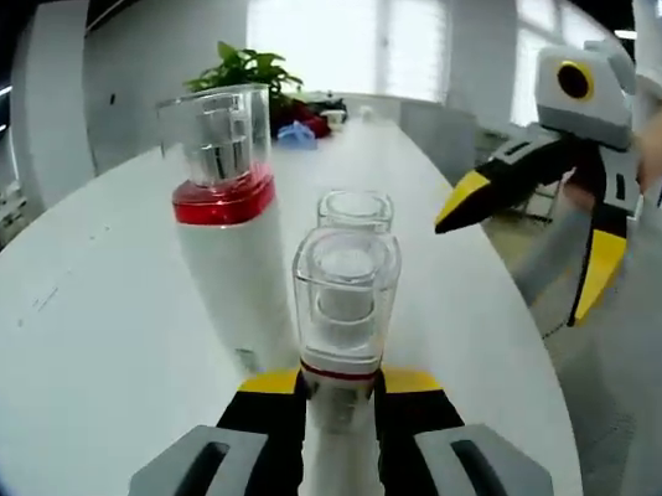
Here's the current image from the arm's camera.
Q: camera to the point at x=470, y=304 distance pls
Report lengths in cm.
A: 21.8 centimetres
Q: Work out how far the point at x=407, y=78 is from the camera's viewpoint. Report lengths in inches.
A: 70.1 inches
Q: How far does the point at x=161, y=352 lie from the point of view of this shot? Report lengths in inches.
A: 6.5 inches
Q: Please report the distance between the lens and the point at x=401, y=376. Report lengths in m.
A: 0.092 metres
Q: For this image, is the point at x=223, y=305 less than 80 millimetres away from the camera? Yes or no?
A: No
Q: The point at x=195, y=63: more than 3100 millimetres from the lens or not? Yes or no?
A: No
